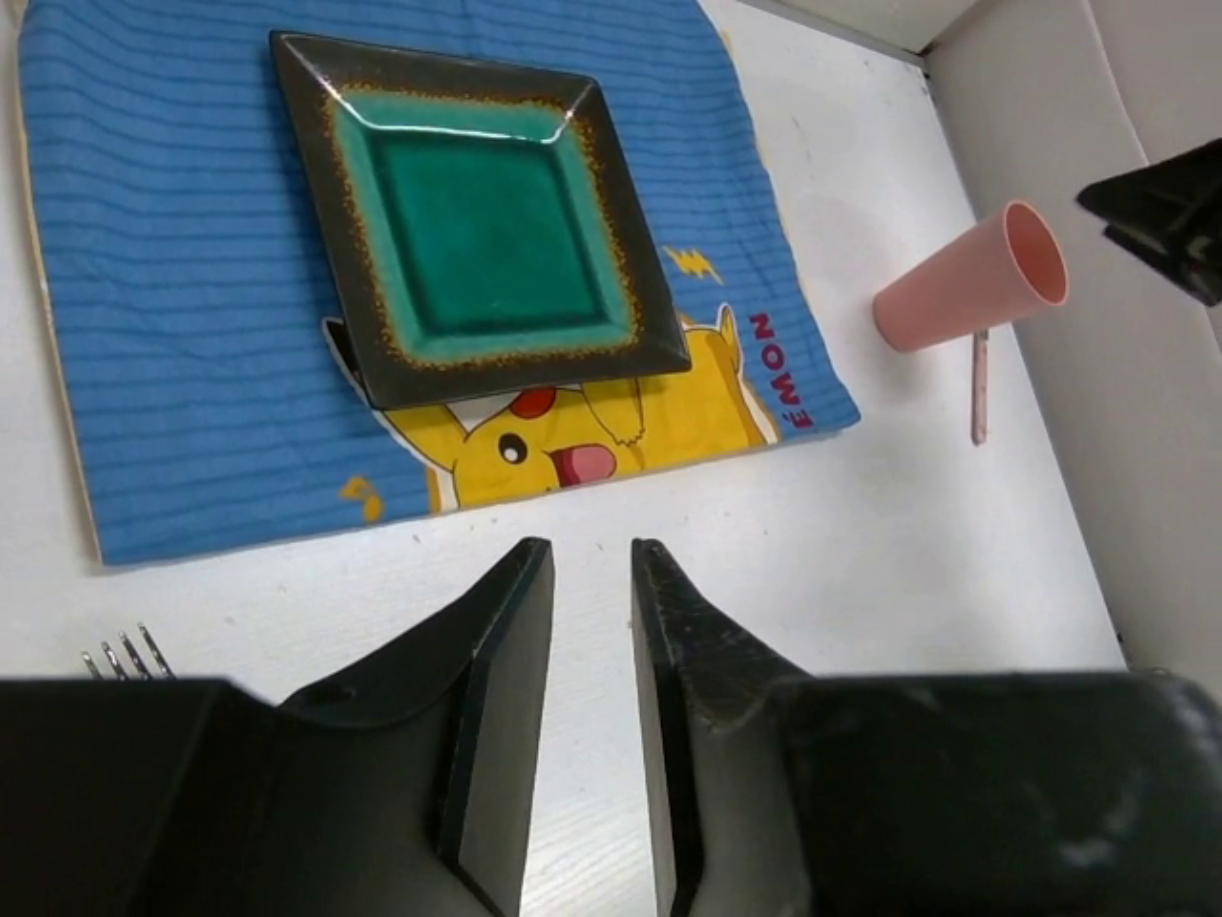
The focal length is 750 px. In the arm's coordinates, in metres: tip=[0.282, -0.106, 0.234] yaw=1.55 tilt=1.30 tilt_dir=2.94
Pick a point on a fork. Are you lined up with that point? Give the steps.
Fork: pixel (107, 650)
Where the gripper would land if lowered straight down: (329, 655)
Error right in the picture: about -0.082 m
Error up in the picture: about -0.003 m
Picture right, in the arm's axes = (cos(yaw), sin(yaw)) = (cos(1.55), sin(1.55)) = (0.021, 1.000)
Picture up, in the arm's axes = (-sin(yaw), cos(yaw)) = (-1.000, 0.021)
Move = error right * picture right + error up * picture up = -0.082 * (0.021, 1.000) + (-0.003) * (-1.000, 0.021) = (0.001, -0.082) m
New position = tip + move = (0.282, -0.106) + (0.001, -0.082) = (0.283, -0.188) m
Distance to move = sqrt(0.001^2 + (-0.082)^2) = 0.082 m
Lined up (within 0.02 m)? 0.082 >= 0.02, so no
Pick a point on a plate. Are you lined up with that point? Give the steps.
Plate: pixel (493, 256)
Where the gripper would land if lowered straight down: (329, 655)
Error right in the picture: about 0.059 m
Error up in the picture: about 0.222 m
Picture right, in the arm's axes = (cos(yaw), sin(yaw)) = (cos(1.55), sin(1.55)) = (0.021, 1.000)
Picture up, in the arm's axes = (-sin(yaw), cos(yaw)) = (-1.000, 0.021)
Move = error right * picture right + error up * picture up = 0.059 * (0.021, 1.000) + 0.222 * (-1.000, 0.021) = (-0.221, 0.064) m
New position = tip + move = (0.282, -0.106) + (-0.221, 0.064) = (0.061, -0.042) m
Distance to move = sqrt((-0.221)^2 + 0.064^2) = 0.230 m
Lined up (within 0.02 m)? 0.230 >= 0.02, so no
